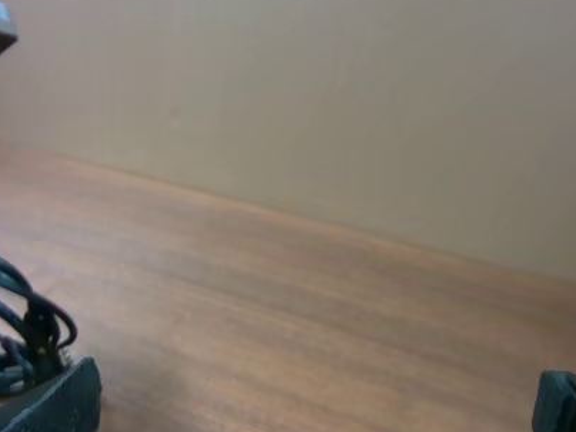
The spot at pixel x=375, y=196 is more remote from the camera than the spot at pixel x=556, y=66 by 135 millimeters.
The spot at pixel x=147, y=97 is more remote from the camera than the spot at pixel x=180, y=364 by 342 millimeters.
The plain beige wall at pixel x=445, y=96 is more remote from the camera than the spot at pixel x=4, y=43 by 215 millimeters.
